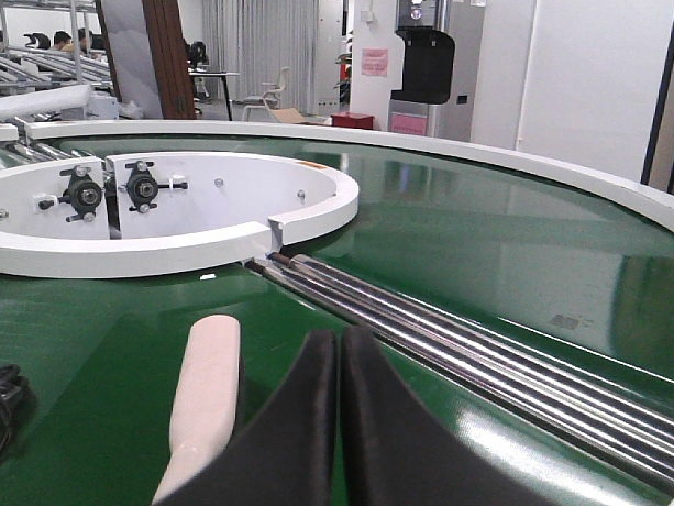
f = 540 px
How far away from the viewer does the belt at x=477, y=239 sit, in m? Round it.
0.81 m
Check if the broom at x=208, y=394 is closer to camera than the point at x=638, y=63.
Yes
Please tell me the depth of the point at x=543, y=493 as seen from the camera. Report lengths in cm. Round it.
35 cm
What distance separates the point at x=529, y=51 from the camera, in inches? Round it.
131 in
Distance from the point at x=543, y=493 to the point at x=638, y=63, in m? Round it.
3.21 m
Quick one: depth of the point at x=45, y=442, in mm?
371 mm
